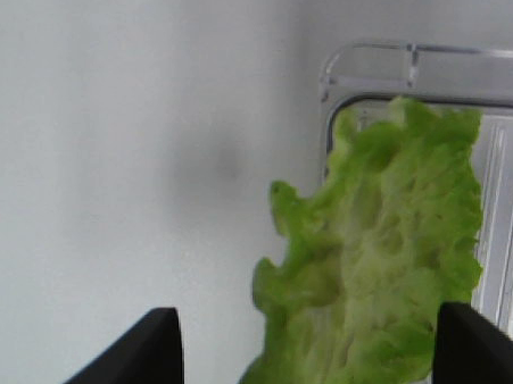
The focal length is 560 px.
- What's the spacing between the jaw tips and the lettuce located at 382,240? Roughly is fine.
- 2 inches
